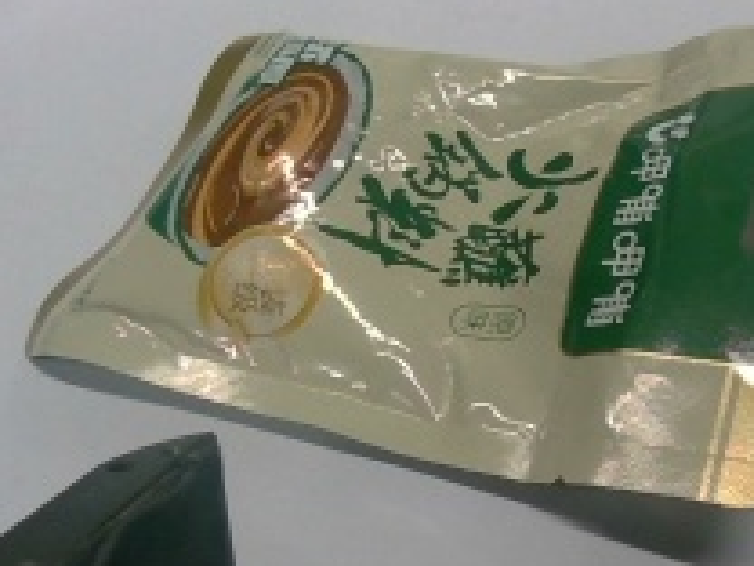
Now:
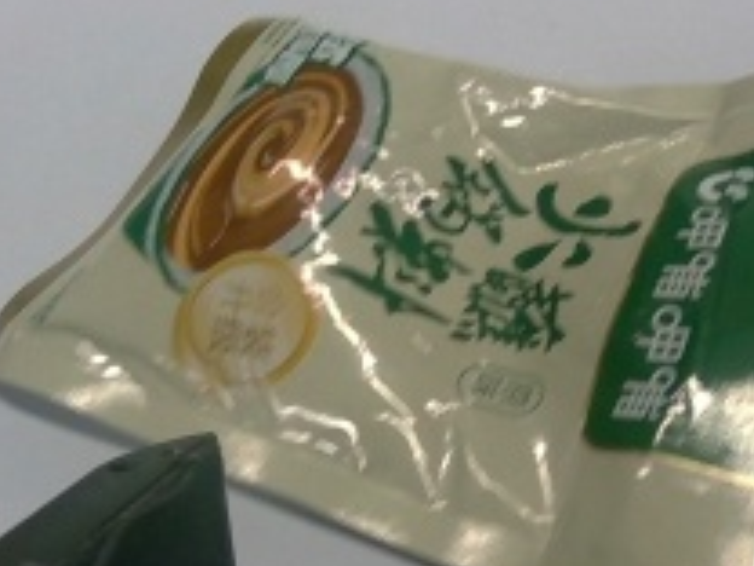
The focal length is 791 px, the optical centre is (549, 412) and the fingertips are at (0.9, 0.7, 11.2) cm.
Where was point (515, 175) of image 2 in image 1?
[487, 144]
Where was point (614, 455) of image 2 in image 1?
[589, 357]
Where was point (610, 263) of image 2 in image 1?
[574, 205]
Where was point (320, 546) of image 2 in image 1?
[337, 466]
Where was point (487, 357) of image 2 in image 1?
[475, 296]
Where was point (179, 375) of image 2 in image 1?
[205, 335]
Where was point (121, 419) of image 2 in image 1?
[156, 379]
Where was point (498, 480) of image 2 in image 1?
[490, 392]
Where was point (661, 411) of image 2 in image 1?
[626, 315]
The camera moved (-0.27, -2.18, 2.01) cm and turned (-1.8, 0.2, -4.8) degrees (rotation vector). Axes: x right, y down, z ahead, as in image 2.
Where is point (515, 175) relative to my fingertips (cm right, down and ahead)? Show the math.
Match in image 1: (487, 144)
Lens distortion: small
With the camera's turn undone = (487, 144) rotated by (1.8, -0.2, 4.8) degrees = (507, 112)
Disparity in y = 112 − 175 = -63 px
Pixels from centre = 112 − 412 = -300 px
Depth = (focal length × move down − pixels from centre × move ahead) / disparity = (791 × (-2.18) − (-300) × 2.01) / (-63) = (-1724.38 − (-603)) / (-63) = -1121.38 / (-63) = 17.8 cm
Right of the camera = (x − centre x) × depth / focal length = (515 − 549) × 17.8 / 791 = -0.8 cm
Down from the camera = (y − centre y) × depth / focal length = (175 − 412) × 17.8 / 791 = -5.3 cm
From the fingertips = (right, down, depth) − fingertips = (-0.8, -5.3, 17.8) − (0.9, 0.7, 11.2) = (-1.7, -6.0, 6.6) cm
Is that point where the fingertips would close? no
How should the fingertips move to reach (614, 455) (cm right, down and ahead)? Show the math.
Match in image 1: (589, 357)
Lens distortion: small
With the camera's turn undone = (589, 357) rotated by (1.8, -0.2, 4.8) degrees = (592, 335)
Disparity in y = 335 − 455 = -120 px
Pixels from centre = 335 − 412 = -77 px
Depth = (focal length × move down − pixels from centre × move ahead) / disparity = (791 × (-2.18) − (-77) × 2.01) / (-120) = (-1724.38 − (-154.77)) / (-120) = -1569.61 / (-120) = 13.1 cm
Right of the camera = (x − centre x) × depth / focal length = (614 − 549) × 13.1 / 791 = 1.1 cm
Down from the camera = (y − centre y) × depth / focal length = (455 − 412) × 13.1 / 791 = 0.7 cm
From the fingertips = (right, down, depth) − fingertips = (1.1, 0.7, 13.1) − (0.9, 0.7, 11.2) = (0.2, 0.0, 1.9) cm
Is that point where the fingertips would close? no
